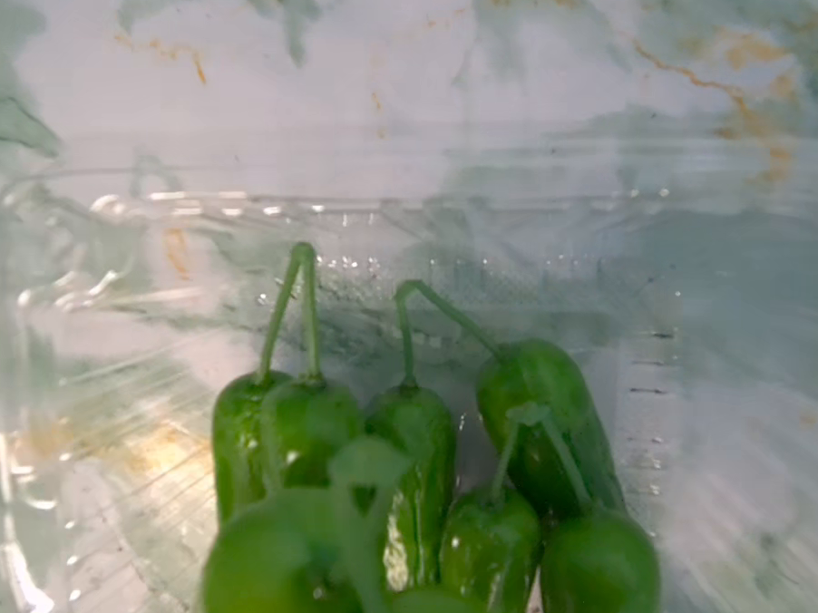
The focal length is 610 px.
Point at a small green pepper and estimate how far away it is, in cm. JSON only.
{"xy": [492, 541], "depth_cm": 11.6}
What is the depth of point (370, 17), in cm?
13.0
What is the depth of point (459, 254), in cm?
13.6
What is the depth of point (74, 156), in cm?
14.0
